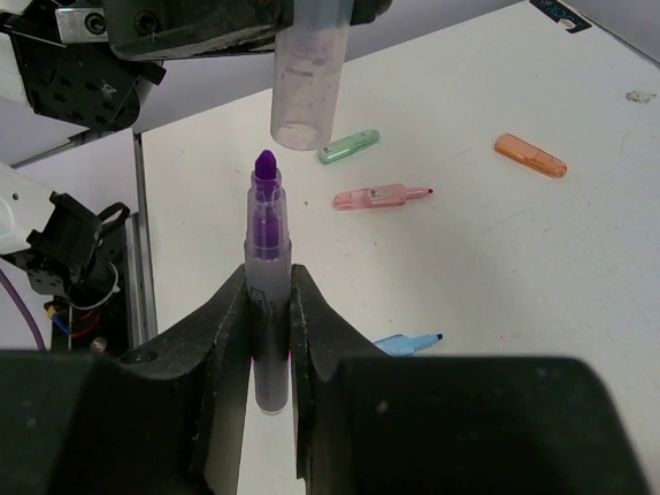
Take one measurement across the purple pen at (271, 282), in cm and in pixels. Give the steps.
Real span ≈ 1.1 cm
Edges: (247, 282), (290, 282)
Span in the image = 290 - 247 = 43 px
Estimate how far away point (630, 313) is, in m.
0.414
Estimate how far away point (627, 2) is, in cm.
62.3
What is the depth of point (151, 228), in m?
0.599
